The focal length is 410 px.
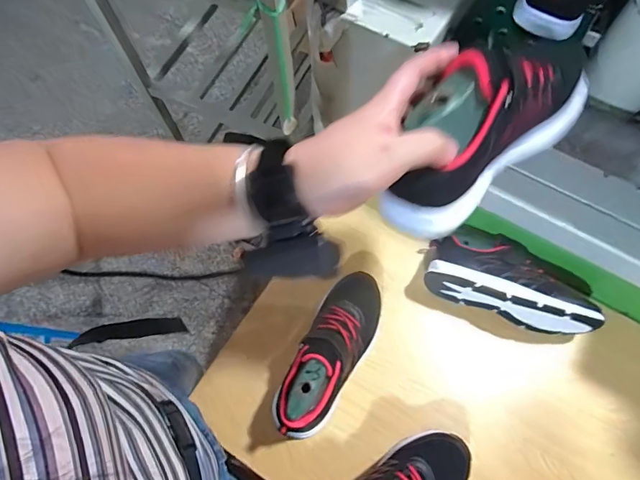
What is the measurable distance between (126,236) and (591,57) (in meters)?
0.594

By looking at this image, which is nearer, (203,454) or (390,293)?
(203,454)

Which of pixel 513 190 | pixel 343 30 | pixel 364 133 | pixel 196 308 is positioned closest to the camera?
pixel 364 133

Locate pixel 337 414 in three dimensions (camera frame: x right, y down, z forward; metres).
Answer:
(0.025, 0.247, 0.584)

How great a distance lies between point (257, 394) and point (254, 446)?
0.067 metres

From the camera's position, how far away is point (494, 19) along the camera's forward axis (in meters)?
0.539

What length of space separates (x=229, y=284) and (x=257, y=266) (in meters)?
1.187

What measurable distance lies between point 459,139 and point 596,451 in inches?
20.55

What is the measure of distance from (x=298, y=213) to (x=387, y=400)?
0.407 m

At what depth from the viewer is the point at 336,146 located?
0.282 meters

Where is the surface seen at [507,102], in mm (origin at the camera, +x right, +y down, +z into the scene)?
(139, -102, 307)

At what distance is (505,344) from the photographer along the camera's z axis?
2.024 feet

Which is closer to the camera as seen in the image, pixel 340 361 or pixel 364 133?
pixel 364 133

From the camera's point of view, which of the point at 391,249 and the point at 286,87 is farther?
the point at 391,249

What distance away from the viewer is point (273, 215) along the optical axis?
0.962ft

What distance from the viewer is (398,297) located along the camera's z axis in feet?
2.145

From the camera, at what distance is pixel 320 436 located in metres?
0.573

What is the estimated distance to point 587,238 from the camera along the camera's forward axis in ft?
1.788

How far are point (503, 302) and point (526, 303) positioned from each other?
32mm

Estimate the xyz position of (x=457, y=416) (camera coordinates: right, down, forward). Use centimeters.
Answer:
(19.4, 24.8, 58.1)

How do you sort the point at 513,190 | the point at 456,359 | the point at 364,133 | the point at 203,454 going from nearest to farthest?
the point at 364,133 < the point at 203,454 < the point at 513,190 < the point at 456,359

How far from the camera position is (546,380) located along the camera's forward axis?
1.962 feet

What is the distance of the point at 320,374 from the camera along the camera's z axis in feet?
1.666
